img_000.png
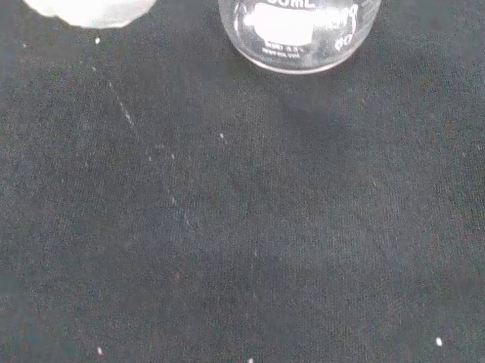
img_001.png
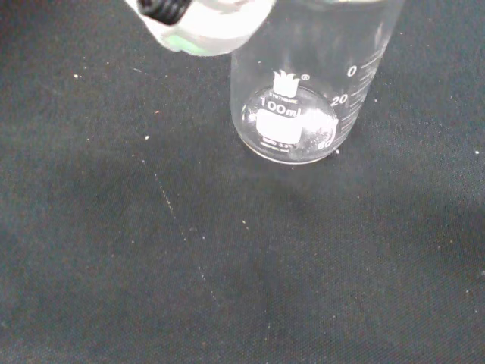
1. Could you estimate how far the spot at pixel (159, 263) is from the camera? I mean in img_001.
around 0.157 metres
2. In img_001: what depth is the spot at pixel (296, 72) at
around 0.140 metres
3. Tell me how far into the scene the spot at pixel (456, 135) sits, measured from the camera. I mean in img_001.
around 0.194 metres
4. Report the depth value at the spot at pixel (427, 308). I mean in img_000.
around 0.154 metres
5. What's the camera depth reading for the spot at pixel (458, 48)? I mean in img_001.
around 0.222 metres
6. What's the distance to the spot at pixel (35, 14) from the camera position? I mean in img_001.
around 0.214 metres
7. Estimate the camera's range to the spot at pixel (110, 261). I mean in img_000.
around 0.156 metres
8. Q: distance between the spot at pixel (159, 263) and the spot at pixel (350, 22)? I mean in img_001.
around 0.096 metres
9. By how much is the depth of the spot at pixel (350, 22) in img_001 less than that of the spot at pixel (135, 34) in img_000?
0.070 metres
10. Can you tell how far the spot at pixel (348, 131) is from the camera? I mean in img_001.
around 0.175 metres
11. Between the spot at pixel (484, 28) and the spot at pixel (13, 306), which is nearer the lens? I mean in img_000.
the spot at pixel (13, 306)
